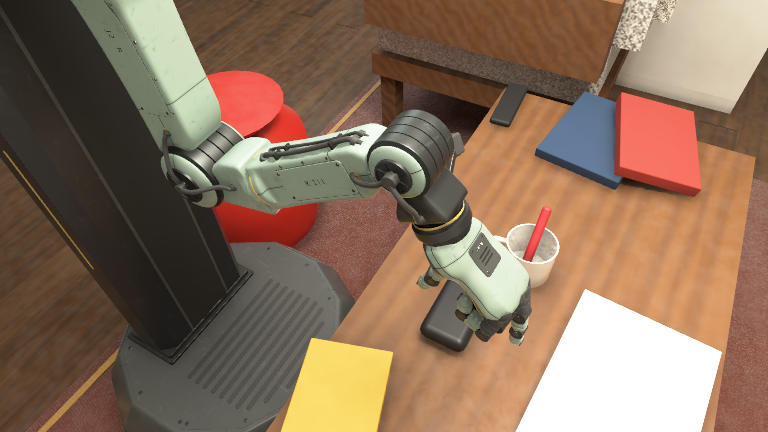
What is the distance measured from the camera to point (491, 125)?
1.339 metres

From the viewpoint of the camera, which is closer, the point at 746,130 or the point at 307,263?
the point at 307,263

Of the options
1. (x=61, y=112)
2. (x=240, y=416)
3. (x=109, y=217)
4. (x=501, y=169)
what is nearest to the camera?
(x=61, y=112)

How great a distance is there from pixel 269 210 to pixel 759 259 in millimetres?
1551

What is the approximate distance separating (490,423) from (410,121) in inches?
22.13

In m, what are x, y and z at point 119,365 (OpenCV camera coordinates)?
(-0.580, 0.328, 1.147)

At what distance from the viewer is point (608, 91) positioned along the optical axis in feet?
5.400

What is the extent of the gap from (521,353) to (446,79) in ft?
3.427

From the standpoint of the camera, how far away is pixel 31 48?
65.6 cm

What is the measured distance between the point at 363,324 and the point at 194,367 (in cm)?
42.2

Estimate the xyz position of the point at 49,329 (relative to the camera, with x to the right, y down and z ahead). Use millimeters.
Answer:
(-957, 325, 1497)

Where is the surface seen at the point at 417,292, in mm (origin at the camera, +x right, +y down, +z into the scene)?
(65, 148, 1010)

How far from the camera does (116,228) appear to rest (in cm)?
87.7

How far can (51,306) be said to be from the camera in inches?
60.95

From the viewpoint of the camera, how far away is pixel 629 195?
3.814 feet

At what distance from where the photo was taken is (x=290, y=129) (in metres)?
1.475

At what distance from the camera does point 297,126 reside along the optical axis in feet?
4.949

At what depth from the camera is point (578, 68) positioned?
54.69 inches

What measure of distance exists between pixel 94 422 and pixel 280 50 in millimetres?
1750

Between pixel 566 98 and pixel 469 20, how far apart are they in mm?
376

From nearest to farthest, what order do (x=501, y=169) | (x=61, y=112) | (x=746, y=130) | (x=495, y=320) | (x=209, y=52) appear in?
(x=495, y=320)
(x=61, y=112)
(x=501, y=169)
(x=746, y=130)
(x=209, y=52)

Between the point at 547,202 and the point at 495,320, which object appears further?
the point at 547,202

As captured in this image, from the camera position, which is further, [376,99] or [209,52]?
[209,52]
